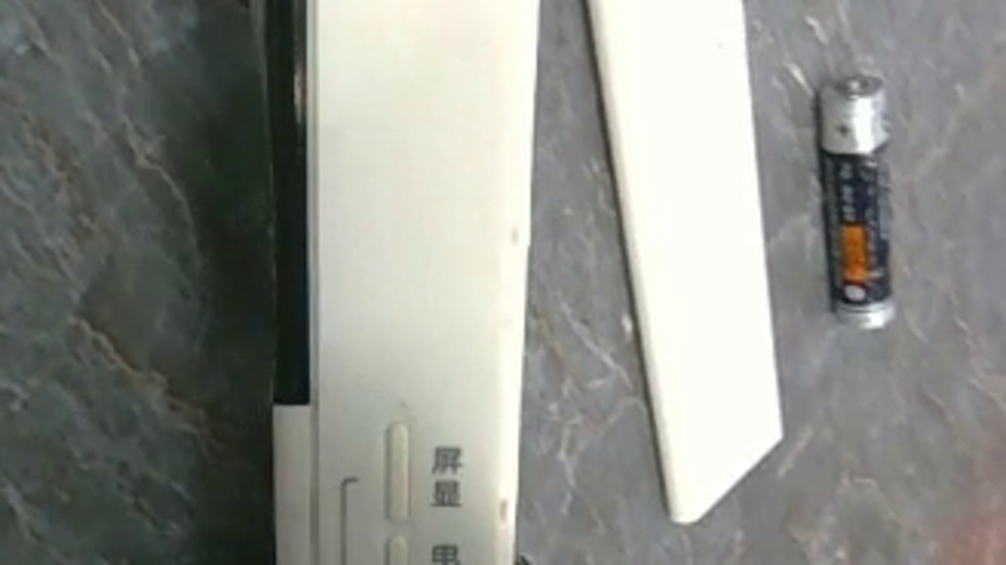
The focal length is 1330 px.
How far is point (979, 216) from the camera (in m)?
0.265
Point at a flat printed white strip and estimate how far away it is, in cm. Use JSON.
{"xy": [670, 105], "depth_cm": 17.9}
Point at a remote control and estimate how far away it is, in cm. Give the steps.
Pixel: (409, 170)
Opposite edges: (273, 494), (518, 484)
Apparent size = sqrt((518 - 273)**2 + (494 - 484)**2) = 245 px
Actual size ~ 2.3 cm
Distance from the camera = focal length * actual size / apparent size = 1330 * 2.3 / 245 = 12.5 cm
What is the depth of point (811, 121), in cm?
21.2
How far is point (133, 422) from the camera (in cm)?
13.6
